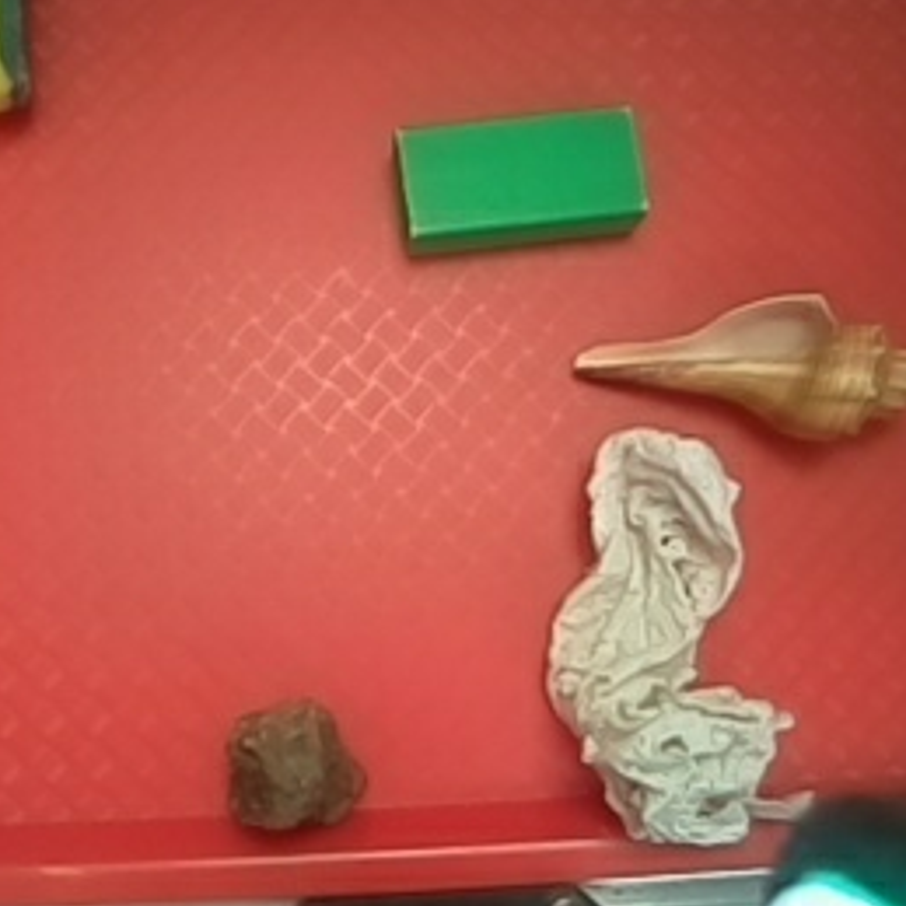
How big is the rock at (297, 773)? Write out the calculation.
Actual size: about 2.9 cm
Endpoints: (297, 701), (297, 827)
Apparent size = 827 - 701 = 126 px
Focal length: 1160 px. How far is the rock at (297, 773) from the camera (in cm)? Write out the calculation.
Depth = focal length * actual size / apparent size = 1160 * 2.9 / 126 = 26.7 cm
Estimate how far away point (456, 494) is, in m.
0.302
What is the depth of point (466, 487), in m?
0.302
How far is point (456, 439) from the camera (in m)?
0.303
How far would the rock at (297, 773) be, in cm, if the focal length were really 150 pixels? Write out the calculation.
Depth = focal length * actual size / apparent size = 150 * 2.9 / 126 = 3.5 cm
